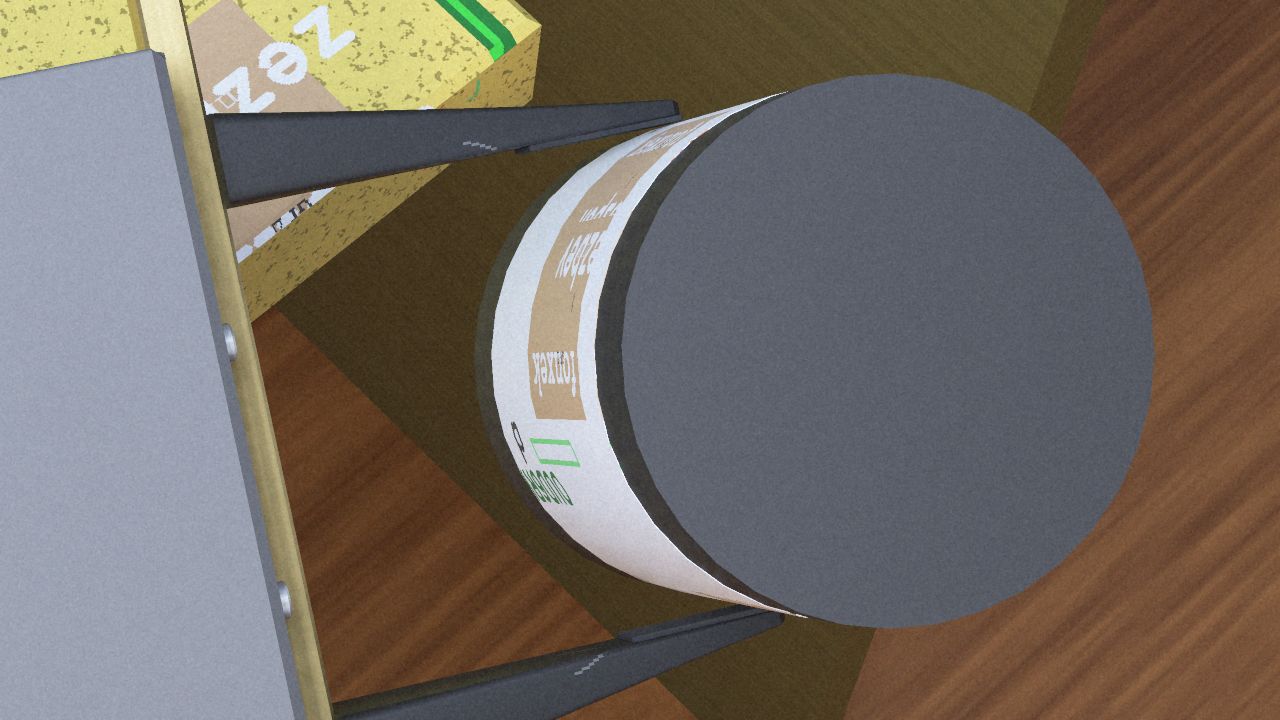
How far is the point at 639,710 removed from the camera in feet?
4.59

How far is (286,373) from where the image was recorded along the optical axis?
4.752 feet

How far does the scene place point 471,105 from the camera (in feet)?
2.30

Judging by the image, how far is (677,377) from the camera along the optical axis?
0.46 meters

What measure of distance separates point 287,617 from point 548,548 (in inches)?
35.67

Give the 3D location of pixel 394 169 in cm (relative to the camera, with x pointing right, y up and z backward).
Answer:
(-3.3, 2.5, -51.5)

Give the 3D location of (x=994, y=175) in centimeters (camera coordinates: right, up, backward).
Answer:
(4.3, 2.2, -47.1)

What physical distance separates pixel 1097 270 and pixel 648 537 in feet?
0.21

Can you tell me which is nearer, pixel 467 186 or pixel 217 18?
pixel 217 18

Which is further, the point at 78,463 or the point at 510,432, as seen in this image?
the point at 510,432

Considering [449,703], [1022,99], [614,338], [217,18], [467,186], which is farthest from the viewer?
[467,186]

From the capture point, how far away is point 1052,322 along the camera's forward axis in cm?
47.2

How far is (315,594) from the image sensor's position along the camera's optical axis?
140.9cm

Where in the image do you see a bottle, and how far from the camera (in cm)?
(822,353), 46.5 cm

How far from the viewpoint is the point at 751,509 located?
18.24 inches

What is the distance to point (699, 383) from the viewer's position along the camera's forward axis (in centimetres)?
46.2

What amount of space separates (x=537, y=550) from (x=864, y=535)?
951 millimetres

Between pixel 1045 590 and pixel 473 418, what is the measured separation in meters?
0.23
